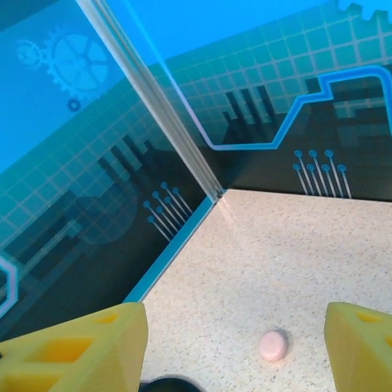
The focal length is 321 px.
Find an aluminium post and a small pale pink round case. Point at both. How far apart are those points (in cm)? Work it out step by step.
Aluminium post: pixel (159, 114), depth ≈ 84.5 cm
Small pale pink round case: pixel (272, 345), depth ≈ 52.8 cm
Gap across the image ≈ 53.3 cm
Depth gap = 84.5 − 52.8 = 31.7 cm
Distance = √(gap across the image² + depth gap²) = √(53.3² + 31.7²) = 62.0 cm
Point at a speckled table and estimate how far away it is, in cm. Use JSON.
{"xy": [336, 261], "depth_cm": 61.4}
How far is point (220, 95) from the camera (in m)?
0.722
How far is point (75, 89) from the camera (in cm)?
70.1
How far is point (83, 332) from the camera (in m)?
0.072
